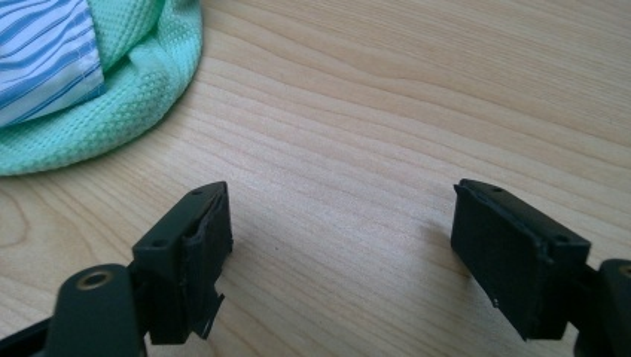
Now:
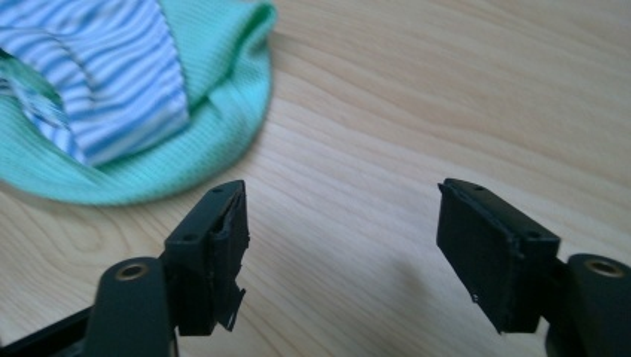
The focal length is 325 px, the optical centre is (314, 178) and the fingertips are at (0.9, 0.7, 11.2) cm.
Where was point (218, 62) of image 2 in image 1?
[139, 17]
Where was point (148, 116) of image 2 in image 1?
[52, 75]
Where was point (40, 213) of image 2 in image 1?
out of view
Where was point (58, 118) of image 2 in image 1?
out of view
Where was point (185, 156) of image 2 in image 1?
[99, 121]
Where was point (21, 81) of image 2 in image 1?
out of view
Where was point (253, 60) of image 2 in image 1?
[181, 16]
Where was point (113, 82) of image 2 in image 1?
[9, 38]
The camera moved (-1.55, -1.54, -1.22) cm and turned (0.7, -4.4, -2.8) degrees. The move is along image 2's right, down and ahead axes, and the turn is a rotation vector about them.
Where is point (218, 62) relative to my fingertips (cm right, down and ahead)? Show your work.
Same point in image 1: (139, 17)
Lens distortion: small
Without the rotation = (139, 17) rotated by (-0.7, 4.4, 2.8) degrees = (178, 20)
Parallax in y = 20 - 62 = -42 px
Pixels from centre = 20 - 178 = -158 px
Depth = (focal length · move down - pixels from centre · move ahead) / parallax = (325 · (-1.54) - (-158) · (-1.22)) / (-42) = (-500.5 - 192.76) / (-42) = -693.26 / (-42) = 16.5 cm
Right of the camera = (x - centre x) · depth / focal length = (218 - 314) · 16.5 / 325 = -4.9 cm
Down from the camera = (y - centre y) · depth / focal length = (62 - 178) · 16.5 / 325 = -5.9 cm
Offset = (right, down, depth) - fingertips = (-4.9, -5.9, 16.5) - (0.9, 0.7, 11.2) = (-5.8, -6.6, 5.3) cm
Between the fingers? no
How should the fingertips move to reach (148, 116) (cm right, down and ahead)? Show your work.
Same point in image 1: (52, 75)
Lens distortion: small
Without the rotation = (52, 75) rotated by (-0.7, 4.4, 2.8) degrees = (97, 74)
Parallax in x = 97 - 148 = -51 px
Pixels from centre = 97 - 314 = -217 px
Depth = (focal length · move right - pixels from centre · move ahead) / parallax = (325 · (-1.55) - (-217) · (-1.22)) / (-51) = (-503.75 - 264.74) / (-51) = -768.49 / (-51) = 15.1 cm
Right of the camera = (x - centre x) · depth / focal length = (148 - 314) · 15.1 / 325 = -7.7 cm
Down from the camera = (y - centre y) · depth / focal length = (116 - 178) · 15.1 / 325 = -2.9 cm
Offset = (right, down, depth) - fingertips = (-7.7, -2.9, 15.1) - (0.9, 0.7, 11.2) = (-8.6, -3.6, 3.9) cm
Between the fingers? no
